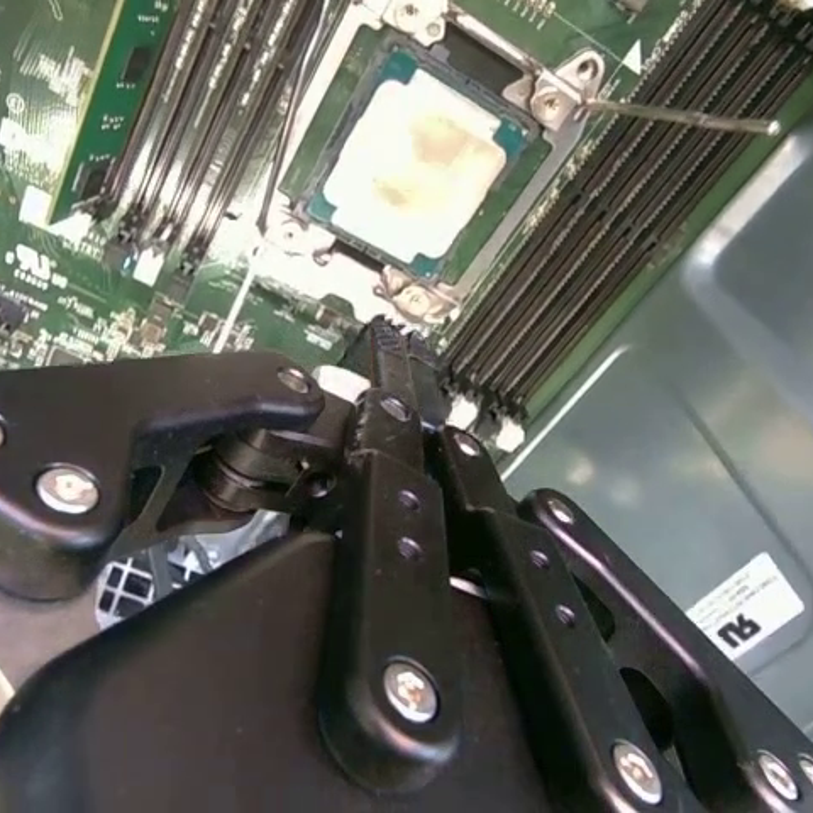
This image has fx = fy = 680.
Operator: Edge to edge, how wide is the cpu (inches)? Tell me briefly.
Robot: Roughly 1.7 inches.
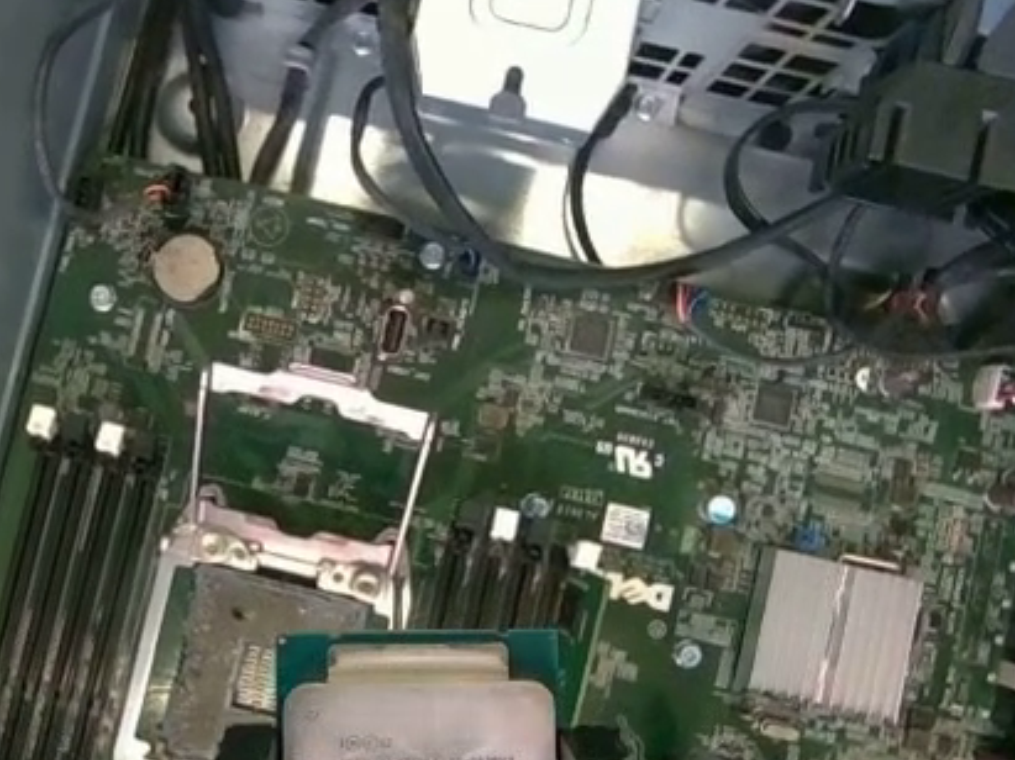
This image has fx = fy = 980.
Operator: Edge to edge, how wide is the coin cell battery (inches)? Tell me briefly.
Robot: Roughly 0.8 inches.
